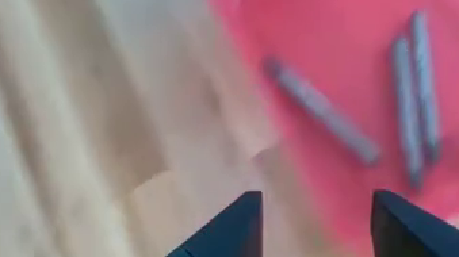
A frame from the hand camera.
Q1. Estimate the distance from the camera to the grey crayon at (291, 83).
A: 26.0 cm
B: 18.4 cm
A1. A

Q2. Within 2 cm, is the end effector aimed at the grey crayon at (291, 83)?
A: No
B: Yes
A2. B

